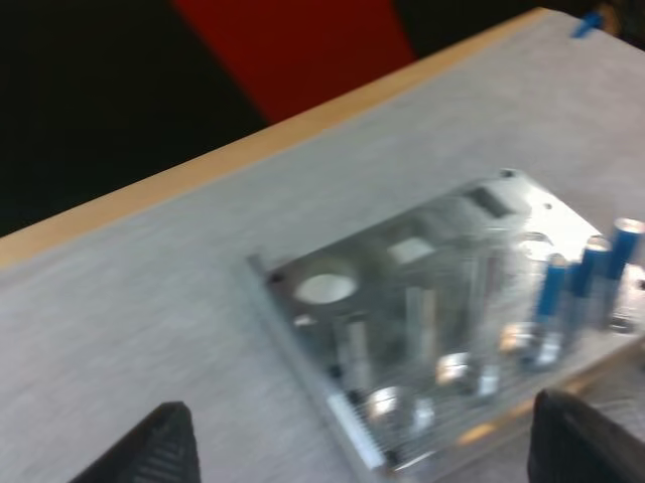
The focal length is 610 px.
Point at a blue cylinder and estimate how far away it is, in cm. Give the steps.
Pixel: (592, 266)
Edges: (576, 296), (605, 238)
Size in the image = √((605 − 576)² + (296 − 238)²) = 65 px
Actual size ≈ 4.3 cm
Depth = focal length × actual size ÷ size in the image = 610 × 4.3 ÷ 65 = 40.4 cm
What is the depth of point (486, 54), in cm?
72.5
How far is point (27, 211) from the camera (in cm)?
80.4
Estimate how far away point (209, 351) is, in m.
0.473
